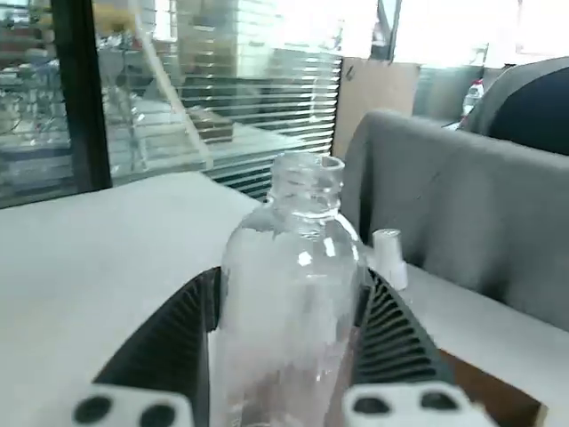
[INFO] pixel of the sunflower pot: no sunflower pot in this image
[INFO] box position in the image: [498, 391]
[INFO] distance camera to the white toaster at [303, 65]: not visible
